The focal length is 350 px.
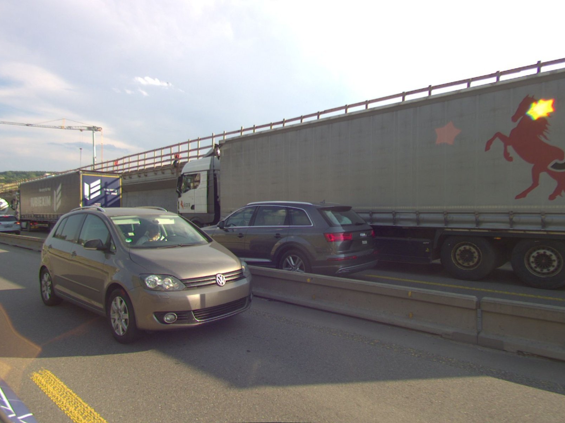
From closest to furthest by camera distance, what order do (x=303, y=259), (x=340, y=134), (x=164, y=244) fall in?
(x=164, y=244)
(x=303, y=259)
(x=340, y=134)

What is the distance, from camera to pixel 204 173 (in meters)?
13.2

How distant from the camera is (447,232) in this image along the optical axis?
825cm

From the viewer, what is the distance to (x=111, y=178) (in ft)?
72.9

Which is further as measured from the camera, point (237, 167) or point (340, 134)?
point (237, 167)

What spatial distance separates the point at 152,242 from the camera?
5.36 metres

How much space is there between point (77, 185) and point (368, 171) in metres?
19.2

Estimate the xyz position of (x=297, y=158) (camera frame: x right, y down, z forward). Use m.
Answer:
(0.44, -1.51, 10.32)

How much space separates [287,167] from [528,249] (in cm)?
635

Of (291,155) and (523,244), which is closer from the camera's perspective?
(523,244)

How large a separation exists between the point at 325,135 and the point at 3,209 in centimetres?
4726

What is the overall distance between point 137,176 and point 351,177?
81.2 feet

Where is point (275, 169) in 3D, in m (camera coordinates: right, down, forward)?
(-0.21, -1.26, 10.81)

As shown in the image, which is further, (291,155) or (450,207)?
(291,155)

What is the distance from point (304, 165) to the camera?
399 inches

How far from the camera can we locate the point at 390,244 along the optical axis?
257 inches

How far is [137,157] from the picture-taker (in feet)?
96.7

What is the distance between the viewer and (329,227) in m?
6.33

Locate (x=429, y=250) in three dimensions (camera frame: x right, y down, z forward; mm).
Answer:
(3295, 837, 7927)

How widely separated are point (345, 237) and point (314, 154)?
4333 mm

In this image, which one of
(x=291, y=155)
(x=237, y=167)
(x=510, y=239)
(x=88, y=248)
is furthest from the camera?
(x=237, y=167)

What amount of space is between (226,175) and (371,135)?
553cm

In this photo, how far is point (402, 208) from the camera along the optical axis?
327 inches
